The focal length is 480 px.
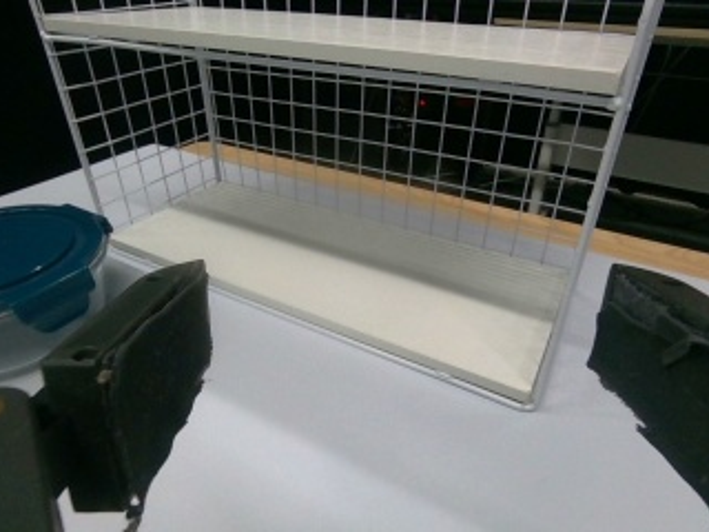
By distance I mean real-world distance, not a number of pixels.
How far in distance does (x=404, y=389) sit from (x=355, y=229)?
196 mm

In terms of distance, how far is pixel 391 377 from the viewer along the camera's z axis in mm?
324

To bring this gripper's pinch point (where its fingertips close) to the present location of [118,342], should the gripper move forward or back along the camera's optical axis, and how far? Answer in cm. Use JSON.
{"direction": "back", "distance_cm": 4.5}

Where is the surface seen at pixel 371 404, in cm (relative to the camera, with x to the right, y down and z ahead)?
(1.1, 8.7, 30.4)

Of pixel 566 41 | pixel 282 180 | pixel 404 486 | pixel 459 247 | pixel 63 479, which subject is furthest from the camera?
pixel 282 180

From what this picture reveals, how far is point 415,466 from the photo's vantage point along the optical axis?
10.53 inches

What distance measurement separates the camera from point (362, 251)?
1.432 ft

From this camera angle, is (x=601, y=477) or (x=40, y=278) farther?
(x=40, y=278)

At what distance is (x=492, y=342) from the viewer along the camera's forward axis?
33.4 cm

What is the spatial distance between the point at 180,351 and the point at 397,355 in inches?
10.40

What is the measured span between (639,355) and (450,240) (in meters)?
0.374

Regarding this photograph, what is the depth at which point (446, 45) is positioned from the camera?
258mm

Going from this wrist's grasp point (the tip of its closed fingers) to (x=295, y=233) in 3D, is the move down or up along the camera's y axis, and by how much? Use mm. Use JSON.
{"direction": "up", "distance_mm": 37}

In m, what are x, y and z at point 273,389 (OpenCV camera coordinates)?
(-0.053, 0.080, 0.314)

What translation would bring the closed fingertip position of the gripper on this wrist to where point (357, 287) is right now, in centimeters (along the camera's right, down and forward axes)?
(-0.6, 1.1, 27.8)

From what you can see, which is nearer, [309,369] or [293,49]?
[293,49]

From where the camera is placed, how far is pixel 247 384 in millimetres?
318

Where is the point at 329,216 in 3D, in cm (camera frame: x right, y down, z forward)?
(-2.6, -5.1, 49.4)

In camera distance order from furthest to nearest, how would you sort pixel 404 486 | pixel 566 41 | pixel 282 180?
pixel 282 180 > pixel 566 41 > pixel 404 486

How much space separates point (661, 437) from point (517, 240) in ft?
1.321

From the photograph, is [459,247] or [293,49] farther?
[459,247]

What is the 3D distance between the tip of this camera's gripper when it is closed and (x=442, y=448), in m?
0.196

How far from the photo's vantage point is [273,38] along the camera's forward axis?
0.885ft

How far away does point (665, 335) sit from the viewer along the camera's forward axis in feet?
0.256

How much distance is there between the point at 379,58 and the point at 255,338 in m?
0.212

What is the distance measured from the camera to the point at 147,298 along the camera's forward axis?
0.080 metres

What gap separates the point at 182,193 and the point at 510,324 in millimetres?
390
